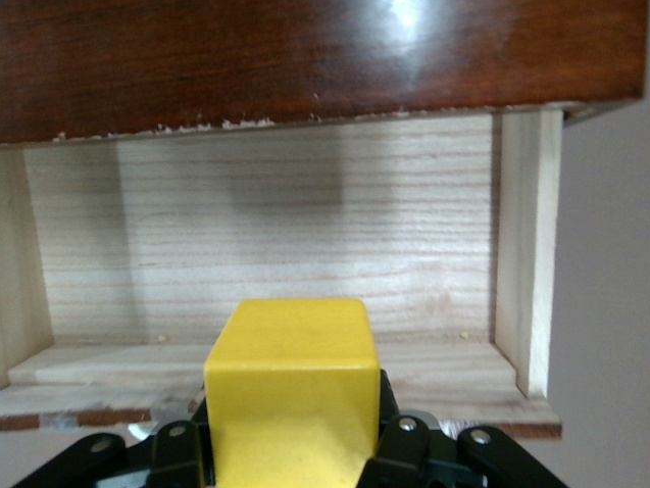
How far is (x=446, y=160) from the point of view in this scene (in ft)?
0.79

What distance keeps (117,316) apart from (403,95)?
0.781ft

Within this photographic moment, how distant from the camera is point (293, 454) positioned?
0.383ft

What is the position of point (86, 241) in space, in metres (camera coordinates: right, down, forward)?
(-0.162, -0.002, 0.268)

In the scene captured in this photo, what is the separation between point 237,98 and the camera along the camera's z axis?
0.520 feet

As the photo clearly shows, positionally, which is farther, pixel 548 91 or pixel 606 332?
pixel 606 332

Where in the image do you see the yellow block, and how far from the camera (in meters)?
(293, 392), 0.113 meters

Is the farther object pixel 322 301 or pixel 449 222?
pixel 449 222

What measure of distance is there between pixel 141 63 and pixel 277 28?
0.189ft

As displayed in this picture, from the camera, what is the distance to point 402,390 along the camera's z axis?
216 mm

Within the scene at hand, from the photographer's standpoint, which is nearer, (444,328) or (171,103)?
(171,103)

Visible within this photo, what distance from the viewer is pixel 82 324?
0.28 m

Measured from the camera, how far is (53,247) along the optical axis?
10.64 inches

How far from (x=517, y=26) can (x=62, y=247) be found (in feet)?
0.96

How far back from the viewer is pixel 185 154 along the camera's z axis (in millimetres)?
255

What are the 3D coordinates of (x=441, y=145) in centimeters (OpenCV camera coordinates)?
(7.1, -6.0, 24.0)

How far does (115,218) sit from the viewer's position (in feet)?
0.86

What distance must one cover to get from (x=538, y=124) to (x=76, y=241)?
11.47 inches
